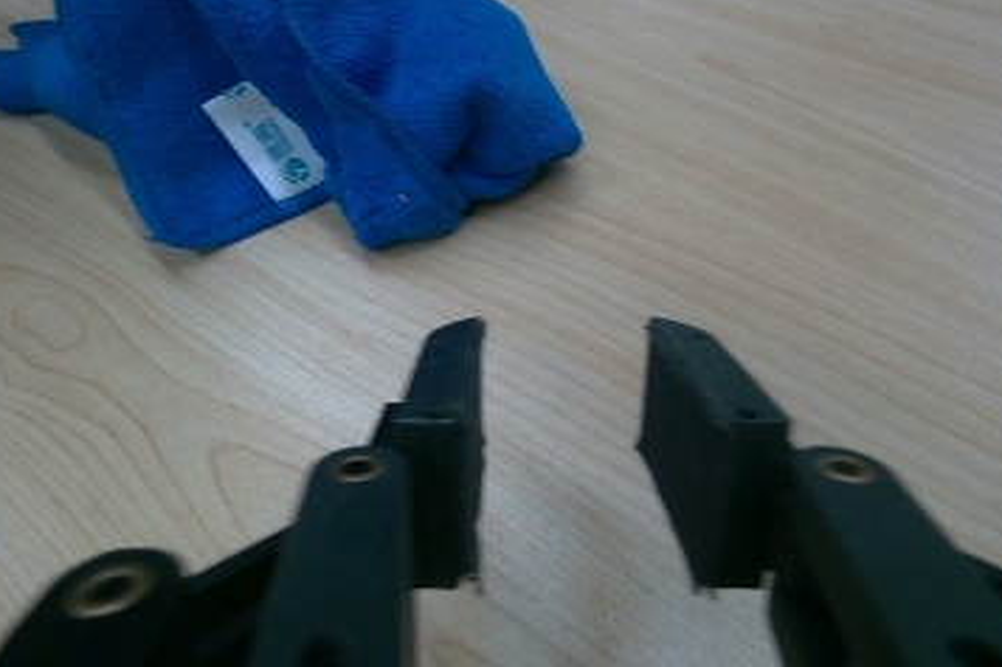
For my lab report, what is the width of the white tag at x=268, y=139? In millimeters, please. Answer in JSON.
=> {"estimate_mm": 18}
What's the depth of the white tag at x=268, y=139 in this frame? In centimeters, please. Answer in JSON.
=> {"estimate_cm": 19}
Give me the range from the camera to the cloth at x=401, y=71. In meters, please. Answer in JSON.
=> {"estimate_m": 0.17}
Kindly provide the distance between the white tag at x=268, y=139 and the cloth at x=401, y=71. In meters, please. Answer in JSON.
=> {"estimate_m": 0.05}
